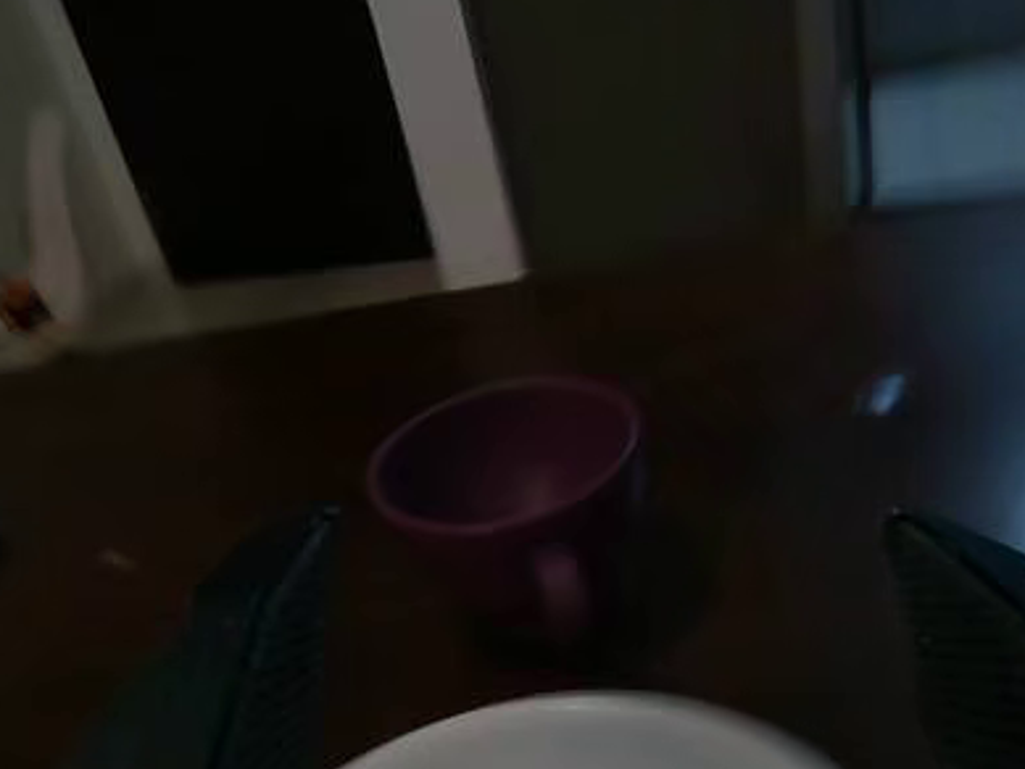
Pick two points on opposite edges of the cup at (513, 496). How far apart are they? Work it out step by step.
Physical size ≈ 8.8 cm
Edges: (370, 462), (628, 525)
Size in the image = √((628 - 370)² + (525 - 462)²) = 266 px
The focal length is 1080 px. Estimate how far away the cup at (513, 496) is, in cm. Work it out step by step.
Depth = focal length · physical size / size in the image = 1080 · 8.8 / 266 = 35.7 cm
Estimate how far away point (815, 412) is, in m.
0.453
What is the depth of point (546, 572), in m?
0.324
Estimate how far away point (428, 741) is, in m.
0.289
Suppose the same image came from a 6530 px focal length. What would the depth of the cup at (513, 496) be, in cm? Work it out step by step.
Depth = focal length · physical size / size in the image = 6530 · 8.8 / 266 = 216.0 cm
